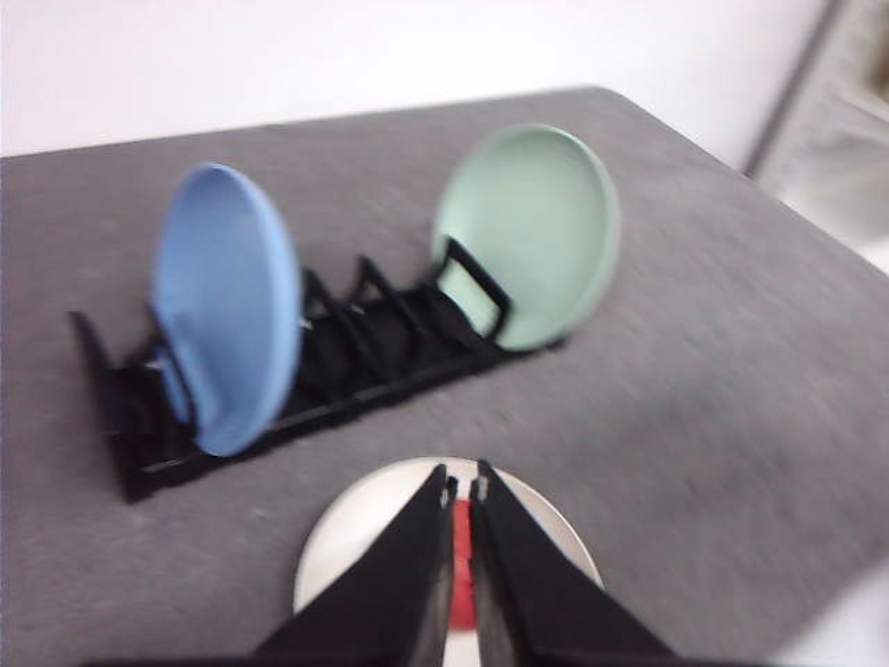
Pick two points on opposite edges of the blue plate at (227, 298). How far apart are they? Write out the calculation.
True span: about 19.4 cm
Edge pixels: (227, 167), (227, 455)
Apparent span = 455 - 167 = 288 px
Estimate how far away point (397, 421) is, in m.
0.533
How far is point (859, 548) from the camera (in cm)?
52.7
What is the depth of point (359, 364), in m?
0.490
